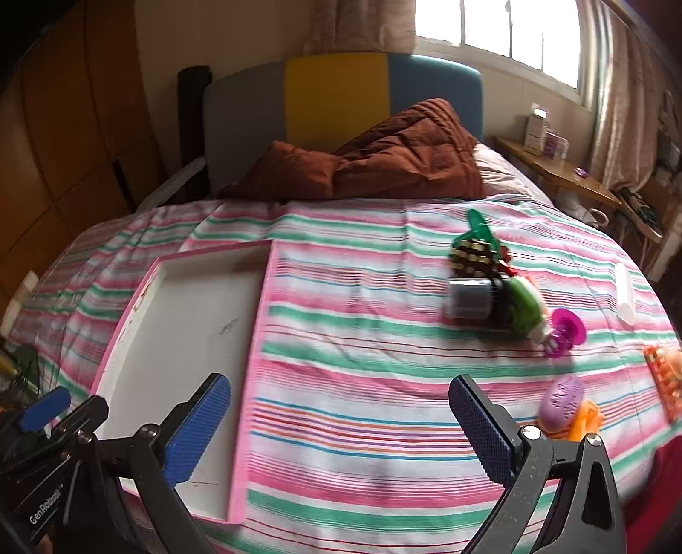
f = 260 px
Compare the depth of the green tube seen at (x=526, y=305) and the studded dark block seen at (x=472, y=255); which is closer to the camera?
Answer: The green tube.
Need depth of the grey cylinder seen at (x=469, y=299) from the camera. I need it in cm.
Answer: 23.5 cm.
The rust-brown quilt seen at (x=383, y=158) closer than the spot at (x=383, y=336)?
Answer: No.
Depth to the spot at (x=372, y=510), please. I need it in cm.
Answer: 13.9 cm.
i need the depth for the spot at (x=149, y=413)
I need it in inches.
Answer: 7.3 in.
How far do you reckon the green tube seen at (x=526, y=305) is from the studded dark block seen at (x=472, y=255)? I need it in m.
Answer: 0.082 m.
